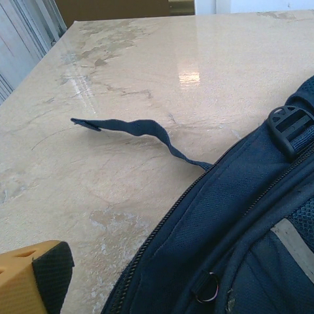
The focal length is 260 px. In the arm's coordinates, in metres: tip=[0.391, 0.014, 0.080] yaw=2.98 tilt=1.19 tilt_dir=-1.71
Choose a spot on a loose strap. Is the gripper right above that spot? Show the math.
Loose strap: at (139, 131)
Where the gripper would land: (205, 299)
Error right in the image ≈ -0.054 m
Error up in the image ≈ 0.133 m
Image right, in the arm's axes = (cos(yaw), sin(yaw)) = (cos(2.98), sin(2.98)) = (-0.987, 0.161)
Image up, in the arm's axes = (-sin(yaw), cos(yaw)) = (-0.161, -0.987)
Move = error right × image right + error up × image up = -0.054 × (-0.987, 0.161) + 0.133 × (-0.161, -0.987) = (0.032, -0.140) m
Goal = tip + move = (0.391, 0.014) + (0.032, -0.140) = (0.423, -0.126) m
Length of the move = √(0.032² + (-0.140)²) = 0.144 m
Lined up (within 0.02 m)? 0.144 ≥ 0.02, so no
